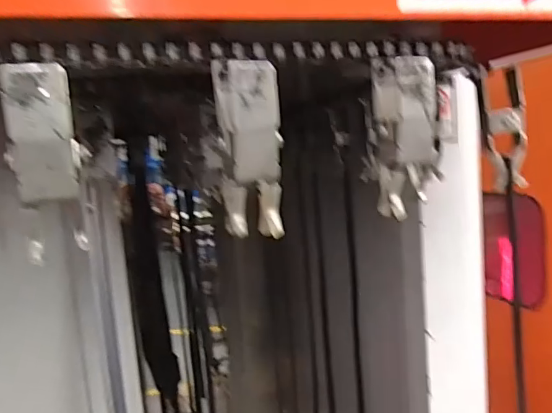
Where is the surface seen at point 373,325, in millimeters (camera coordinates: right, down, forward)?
(175, 214, 886)

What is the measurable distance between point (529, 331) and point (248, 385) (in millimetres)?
1123

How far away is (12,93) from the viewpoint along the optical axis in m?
0.22

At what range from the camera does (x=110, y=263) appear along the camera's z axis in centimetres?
50.8

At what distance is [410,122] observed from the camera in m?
0.29

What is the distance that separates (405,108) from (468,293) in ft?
1.43

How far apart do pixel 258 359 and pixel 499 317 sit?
996 millimetres

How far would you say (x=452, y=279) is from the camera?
644 millimetres

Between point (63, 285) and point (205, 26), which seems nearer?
point (205, 26)

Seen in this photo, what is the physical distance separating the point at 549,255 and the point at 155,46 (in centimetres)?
113.1

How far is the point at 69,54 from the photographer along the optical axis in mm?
262

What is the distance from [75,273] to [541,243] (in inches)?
41.07

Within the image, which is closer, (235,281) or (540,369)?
(540,369)

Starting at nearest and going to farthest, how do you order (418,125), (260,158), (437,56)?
(260,158)
(418,125)
(437,56)

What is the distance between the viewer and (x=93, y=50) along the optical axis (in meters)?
0.27

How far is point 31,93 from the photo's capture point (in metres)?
0.22

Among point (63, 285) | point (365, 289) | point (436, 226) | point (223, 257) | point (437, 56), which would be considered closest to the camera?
point (437, 56)

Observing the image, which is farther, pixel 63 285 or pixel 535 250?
pixel 535 250

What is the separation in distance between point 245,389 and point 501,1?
1.85 m

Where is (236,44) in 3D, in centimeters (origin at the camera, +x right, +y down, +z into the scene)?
(-2.4, -9.6, 29.2)

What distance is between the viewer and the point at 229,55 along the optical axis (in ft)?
0.95

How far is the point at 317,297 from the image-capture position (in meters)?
0.86

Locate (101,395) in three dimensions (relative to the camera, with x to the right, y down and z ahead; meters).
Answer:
(-0.186, 0.201, 0.524)
